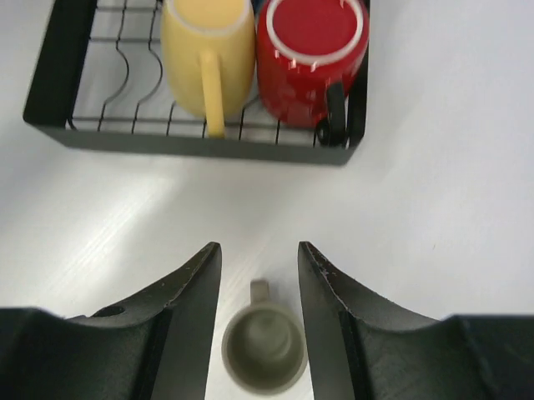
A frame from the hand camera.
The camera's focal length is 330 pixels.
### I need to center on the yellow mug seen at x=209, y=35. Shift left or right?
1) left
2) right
1)

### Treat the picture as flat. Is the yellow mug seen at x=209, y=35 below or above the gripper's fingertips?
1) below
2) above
2)

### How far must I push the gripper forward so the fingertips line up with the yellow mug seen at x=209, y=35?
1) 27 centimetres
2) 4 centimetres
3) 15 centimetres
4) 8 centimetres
3)

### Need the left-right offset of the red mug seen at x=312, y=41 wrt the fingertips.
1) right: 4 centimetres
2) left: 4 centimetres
1)

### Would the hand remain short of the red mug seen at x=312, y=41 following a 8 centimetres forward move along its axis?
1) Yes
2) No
1)

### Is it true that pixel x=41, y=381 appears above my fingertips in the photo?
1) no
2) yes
1)

